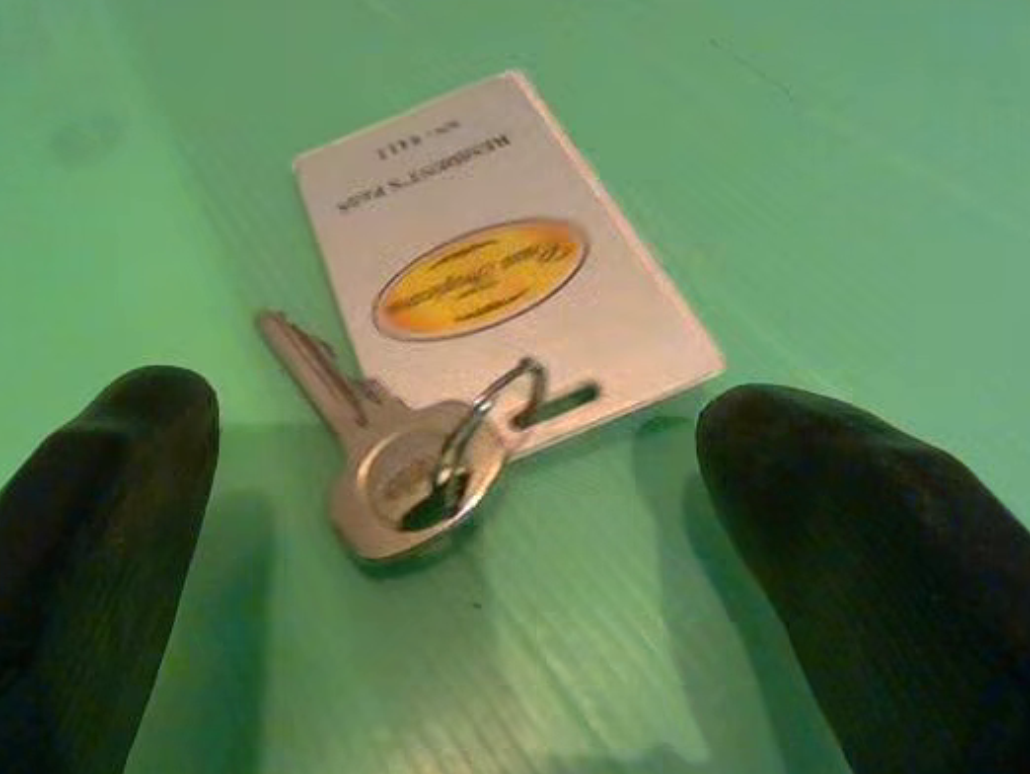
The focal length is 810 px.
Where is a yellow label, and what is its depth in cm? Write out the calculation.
Location: (496, 273)
Edge pixels: (378, 321), (583, 239)
Size in pixels = sqrt((583 - 378)^2 + (321 - 239)^2) = 221 px
True size ≈ 3.8 cm
Depth = focal length * true size / size in pixels = 810 * 3.8 / 221 = 13.9 cm
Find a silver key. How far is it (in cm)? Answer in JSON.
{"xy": [391, 441], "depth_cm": 11.6}
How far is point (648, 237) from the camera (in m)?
0.164
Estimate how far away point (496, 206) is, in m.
0.150
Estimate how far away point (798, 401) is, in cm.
9.1
